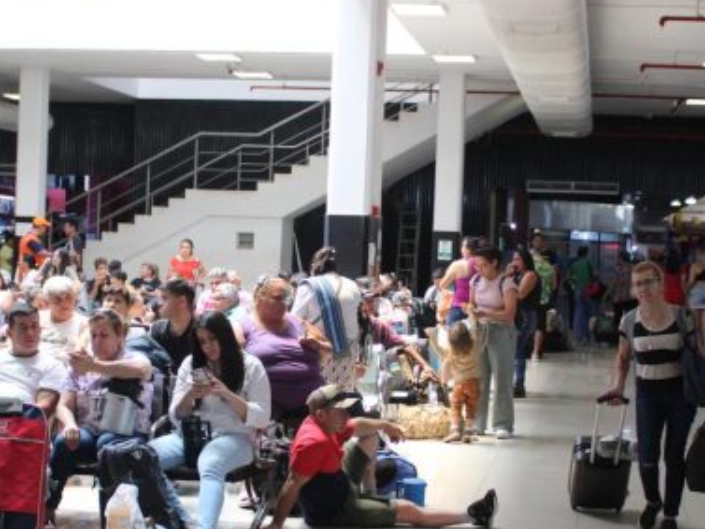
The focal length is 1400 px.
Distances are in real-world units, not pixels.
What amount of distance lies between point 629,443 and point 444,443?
119 inches

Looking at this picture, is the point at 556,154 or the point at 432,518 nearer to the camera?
the point at 432,518

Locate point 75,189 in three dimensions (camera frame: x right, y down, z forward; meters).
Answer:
(-5.93, -1.60, 29.98)

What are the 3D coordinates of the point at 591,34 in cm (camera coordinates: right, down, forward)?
(319, -306, 1872)

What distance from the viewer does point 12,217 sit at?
2809cm

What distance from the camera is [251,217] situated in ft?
82.5

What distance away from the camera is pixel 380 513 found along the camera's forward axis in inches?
296

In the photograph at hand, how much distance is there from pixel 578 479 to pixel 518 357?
7292mm

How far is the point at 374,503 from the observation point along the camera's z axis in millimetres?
7568

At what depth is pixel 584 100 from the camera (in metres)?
21.6

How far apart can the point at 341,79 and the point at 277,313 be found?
268 inches

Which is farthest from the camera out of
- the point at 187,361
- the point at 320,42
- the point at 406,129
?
the point at 406,129

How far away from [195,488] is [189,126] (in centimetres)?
2082

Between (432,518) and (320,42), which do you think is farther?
(320,42)

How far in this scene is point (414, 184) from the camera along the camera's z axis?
28.8 meters

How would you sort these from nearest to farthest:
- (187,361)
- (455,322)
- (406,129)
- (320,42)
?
1. (187,361)
2. (455,322)
3. (320,42)
4. (406,129)

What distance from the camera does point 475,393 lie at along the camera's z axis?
11654 mm

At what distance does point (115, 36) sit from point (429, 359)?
8.41 meters

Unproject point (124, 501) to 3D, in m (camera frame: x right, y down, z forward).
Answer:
(-1.04, 1.08, 6.33)

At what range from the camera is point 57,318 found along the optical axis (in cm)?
893

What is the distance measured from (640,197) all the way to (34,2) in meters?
13.4

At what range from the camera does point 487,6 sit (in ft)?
43.9
